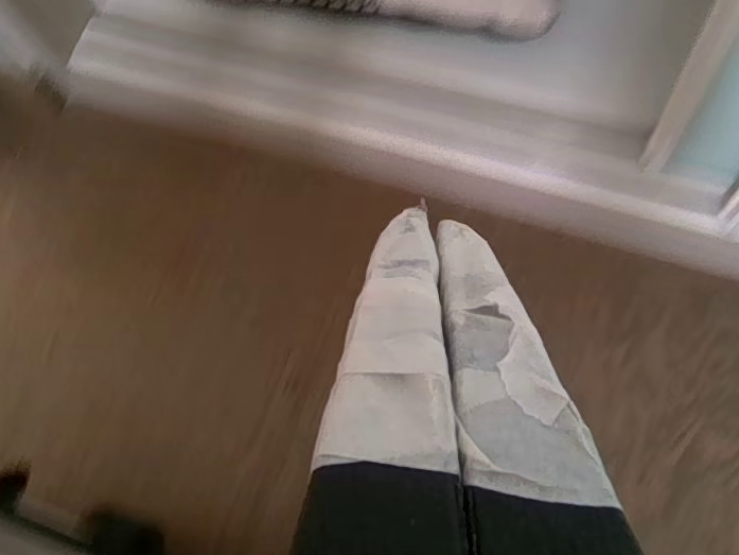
- Taking depth into account, what's the distance between the point at (236, 230) and the point at (95, 318) in mm?
- ~194 mm
- Taking depth into account, what's the distance between the point at (617, 443) and the point at (706, 274) in mm?
- ~207 mm
- Taking depth into account, what's the distance between the point at (628, 37) and the point at (587, 174) in mm?
- ~166 mm
- At what distance from the camera does the point at (617, 443) appear in mm?
- The camera is 686 mm from the point at (617, 443).
- What distance separates the point at (373, 57) from the camera in mm?
- 782 mm, roughly.
- Give the depth of the point at (95, 318) relative to the camera. Use mm.
- 798 mm from the camera.
- What depth would a depth sensor at the camera report for the point at (236, 230) in mm?
- Roughly 814 mm from the viewpoint.
